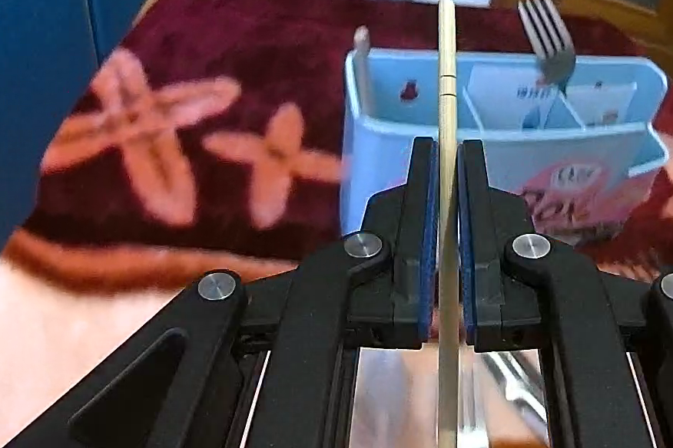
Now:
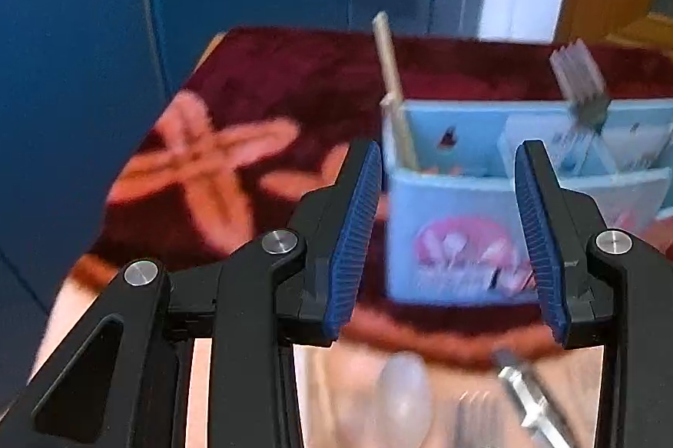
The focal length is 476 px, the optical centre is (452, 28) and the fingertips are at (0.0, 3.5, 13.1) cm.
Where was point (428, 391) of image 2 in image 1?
[402, 365]
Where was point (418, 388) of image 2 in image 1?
[392, 362]
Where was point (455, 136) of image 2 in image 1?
[416, 90]
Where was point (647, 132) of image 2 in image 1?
[611, 90]
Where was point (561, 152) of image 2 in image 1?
[526, 108]
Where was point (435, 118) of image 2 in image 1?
[399, 68]
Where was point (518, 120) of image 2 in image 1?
[484, 72]
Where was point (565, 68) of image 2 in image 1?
[534, 21]
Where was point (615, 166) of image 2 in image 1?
[582, 121]
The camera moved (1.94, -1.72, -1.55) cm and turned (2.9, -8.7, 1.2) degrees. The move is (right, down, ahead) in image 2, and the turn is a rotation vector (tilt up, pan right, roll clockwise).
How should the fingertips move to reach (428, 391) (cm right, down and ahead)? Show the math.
In image 1: (402, 365)
Lens distortion: noticeable, but triangulation still works here
Without the rotation = (402, 365) rotated by (-2.9, 8.7, -1.2) degrees = (482, 402)
Disparity in x = 482 - 428 = 54 px
Pixels from centre = 482 - 452 = 30 px
Depth = (focal length * move right - pixels from centre * move ahead) / disparity = (476 * 1.94 - 30 * (-1.55)) / 54 = (923.44 - (-46.5)) / 54 = 969.94 / 54 = 18.0 cm
Right of the camera ≈ -1.2 cm
Down from the camera ≈ 17.5 cm
Offset = (right, down, depth) - fingertips = (-1.2, 17.5, 18.0) - (0.0, 3.5, 13.1) = (-1.2, 14.0, 4.9) cm
Is that point where the fingertips would close? no
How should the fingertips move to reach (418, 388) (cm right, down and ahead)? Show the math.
In image 1: (392, 362)
Lens distortion: noticeable, but triangulation still works here
Without the rotation = (392, 362) rotated by (-2.9, 8.7, -1.2) degrees = (471, 397)
Disparity in x = 471 - 418 = 53 px
Pixels from centre = 471 - 452 = 19 px
Depth = (focal length * move right - pixels from centre * move ahead) / disparity = (476 * 1.94 - 19 * (-1.55)) / 53 = (923.44 - (-29.45)) / 53 = 952.89 / 53 = 18.0 cm
Right of the camera ≈ -1.6 cm
Down from the camera ≈ 17.3 cm
Offset = (right, down, depth) - fingertips = (-1.6, 17.3, 18.0) - (0.0, 3.5, 13.1) = (-1.6, 13.8, 4.9) cm
Is that point where the fingertips would close? no
